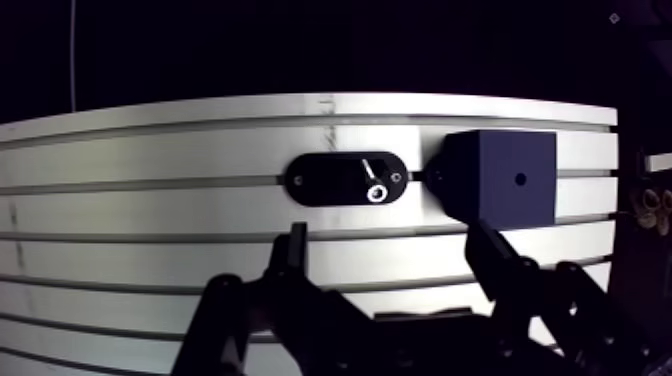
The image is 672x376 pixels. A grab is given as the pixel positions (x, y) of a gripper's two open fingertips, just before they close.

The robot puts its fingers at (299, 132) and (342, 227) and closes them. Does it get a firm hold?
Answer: Yes

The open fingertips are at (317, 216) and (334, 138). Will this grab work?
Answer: Yes

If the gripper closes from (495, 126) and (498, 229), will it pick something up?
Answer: Yes

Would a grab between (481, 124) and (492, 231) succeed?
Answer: Yes

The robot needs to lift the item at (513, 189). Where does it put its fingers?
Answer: [[490, 124], [491, 232]]

